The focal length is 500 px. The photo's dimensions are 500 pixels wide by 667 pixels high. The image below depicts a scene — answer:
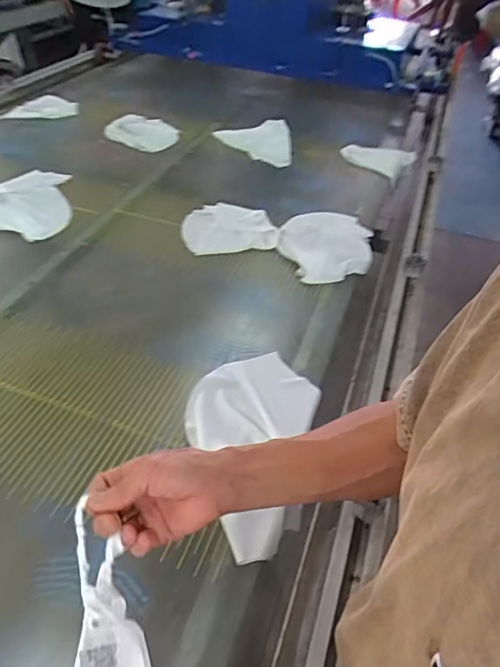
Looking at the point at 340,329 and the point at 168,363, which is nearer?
the point at 168,363

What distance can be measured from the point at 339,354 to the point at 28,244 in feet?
2.028

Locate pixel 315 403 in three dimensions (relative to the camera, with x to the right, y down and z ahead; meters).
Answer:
(0.093, 0.099, 0.712)

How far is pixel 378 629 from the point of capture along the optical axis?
11.64 inches

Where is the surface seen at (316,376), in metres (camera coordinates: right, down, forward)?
(0.101, 0.065, 0.755)

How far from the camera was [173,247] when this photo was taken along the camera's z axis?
1010mm

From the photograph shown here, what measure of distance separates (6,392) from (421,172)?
1169mm

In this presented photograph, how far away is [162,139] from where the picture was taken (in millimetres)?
1438

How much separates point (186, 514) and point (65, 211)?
0.782 m

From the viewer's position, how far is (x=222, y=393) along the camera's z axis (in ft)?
2.281

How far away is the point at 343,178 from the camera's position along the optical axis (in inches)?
52.28

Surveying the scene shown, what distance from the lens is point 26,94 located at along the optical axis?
1.649 metres

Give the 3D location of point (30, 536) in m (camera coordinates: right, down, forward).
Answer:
(-0.244, 0.224, 0.553)

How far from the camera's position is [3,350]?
28.90 inches

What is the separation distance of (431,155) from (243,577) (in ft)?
4.175

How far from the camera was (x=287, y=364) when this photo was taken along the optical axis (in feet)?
2.530

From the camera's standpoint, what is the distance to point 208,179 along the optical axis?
1281 millimetres

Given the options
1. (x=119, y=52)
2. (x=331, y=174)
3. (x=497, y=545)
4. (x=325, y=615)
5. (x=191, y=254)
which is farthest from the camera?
(x=119, y=52)

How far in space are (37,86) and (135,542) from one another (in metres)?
1.779

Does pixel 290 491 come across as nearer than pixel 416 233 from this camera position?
Yes

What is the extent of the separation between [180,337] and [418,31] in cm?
223.6

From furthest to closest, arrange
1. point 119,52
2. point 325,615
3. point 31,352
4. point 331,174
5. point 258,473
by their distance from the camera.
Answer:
point 119,52 > point 331,174 > point 31,352 > point 325,615 > point 258,473

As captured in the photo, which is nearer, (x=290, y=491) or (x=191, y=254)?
(x=290, y=491)
